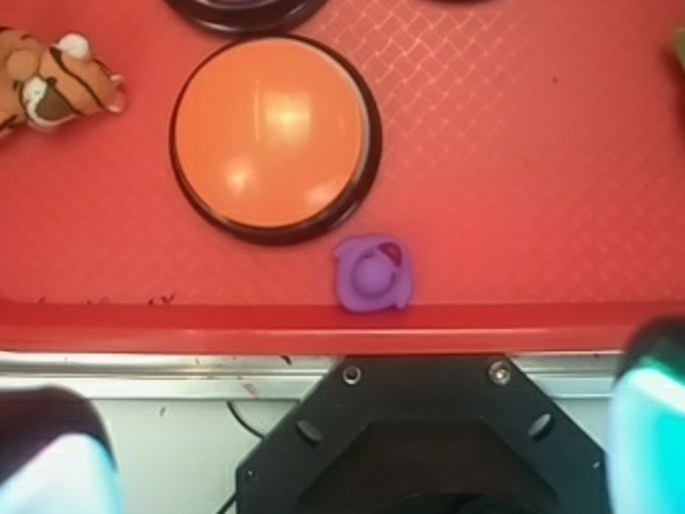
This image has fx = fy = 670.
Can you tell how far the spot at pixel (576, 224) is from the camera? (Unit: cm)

Close to 28.1 cm.

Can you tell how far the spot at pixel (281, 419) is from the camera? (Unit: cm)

Close to 29.1 cm.

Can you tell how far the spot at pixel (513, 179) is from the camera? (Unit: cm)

Close to 28.1 cm.

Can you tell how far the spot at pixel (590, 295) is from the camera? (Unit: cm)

Close to 28.3 cm.

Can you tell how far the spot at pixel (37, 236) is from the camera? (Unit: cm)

Close to 28.8 cm.

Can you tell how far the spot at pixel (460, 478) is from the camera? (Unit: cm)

Close to 22.5 cm.

